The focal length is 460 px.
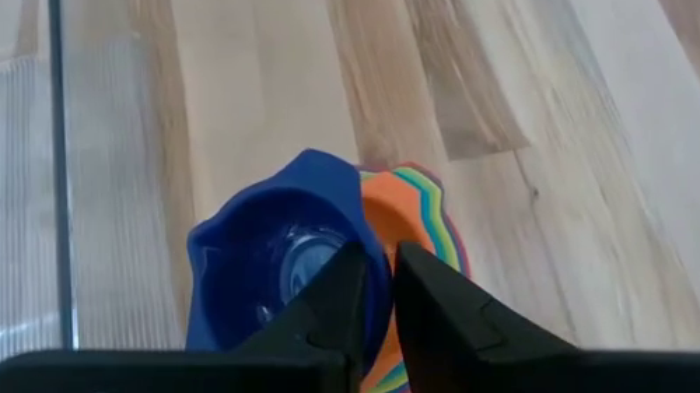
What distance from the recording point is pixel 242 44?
0.26 meters

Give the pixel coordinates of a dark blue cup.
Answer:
(276, 265)

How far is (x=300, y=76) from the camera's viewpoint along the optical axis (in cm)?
25.0

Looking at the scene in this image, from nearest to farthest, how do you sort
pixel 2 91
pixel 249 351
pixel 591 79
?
1. pixel 249 351
2. pixel 591 79
3. pixel 2 91

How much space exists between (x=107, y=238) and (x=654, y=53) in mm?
300

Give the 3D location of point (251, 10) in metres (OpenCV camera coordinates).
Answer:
(-0.059, -0.111, 0.266)

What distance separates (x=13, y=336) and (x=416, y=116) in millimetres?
231

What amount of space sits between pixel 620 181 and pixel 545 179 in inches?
1.37

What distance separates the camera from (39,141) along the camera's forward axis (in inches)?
9.85

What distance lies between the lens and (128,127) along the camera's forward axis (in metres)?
0.25

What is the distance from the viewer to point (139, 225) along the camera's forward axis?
232mm

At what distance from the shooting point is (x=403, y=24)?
10.02 inches

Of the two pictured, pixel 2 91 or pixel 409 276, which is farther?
pixel 2 91

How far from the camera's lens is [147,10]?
272mm

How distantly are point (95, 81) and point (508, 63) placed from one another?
0.770 feet

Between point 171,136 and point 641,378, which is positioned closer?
point 641,378

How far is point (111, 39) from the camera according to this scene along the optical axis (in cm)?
26.7

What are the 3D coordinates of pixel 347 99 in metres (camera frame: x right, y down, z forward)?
(-0.001, -0.052, 0.244)
